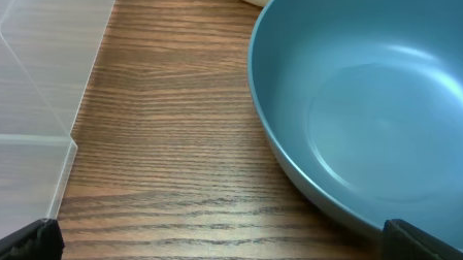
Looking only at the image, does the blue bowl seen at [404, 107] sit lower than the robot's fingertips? no
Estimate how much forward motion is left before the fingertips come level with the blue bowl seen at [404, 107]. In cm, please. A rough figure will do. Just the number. 12
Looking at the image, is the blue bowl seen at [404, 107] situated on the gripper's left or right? right
